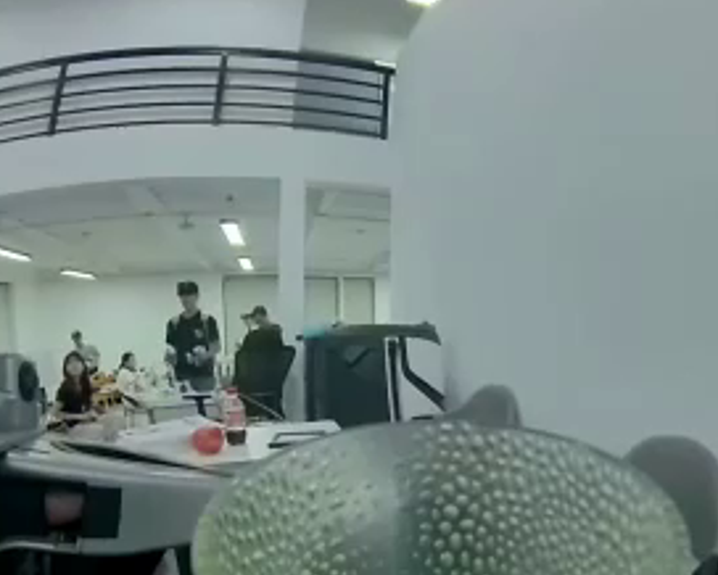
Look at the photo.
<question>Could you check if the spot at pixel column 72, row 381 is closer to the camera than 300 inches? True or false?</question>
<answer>true</answer>
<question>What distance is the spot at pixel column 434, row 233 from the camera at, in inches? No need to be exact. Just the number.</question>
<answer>105</answer>
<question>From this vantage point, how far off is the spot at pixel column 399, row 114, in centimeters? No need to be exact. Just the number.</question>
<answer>362</answer>
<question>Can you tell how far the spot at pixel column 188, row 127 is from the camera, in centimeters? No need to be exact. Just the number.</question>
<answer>352</answer>
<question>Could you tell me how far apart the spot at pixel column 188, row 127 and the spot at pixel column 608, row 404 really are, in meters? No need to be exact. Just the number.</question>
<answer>3.75</answer>
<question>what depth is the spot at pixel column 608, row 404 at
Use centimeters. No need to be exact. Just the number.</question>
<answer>106</answer>
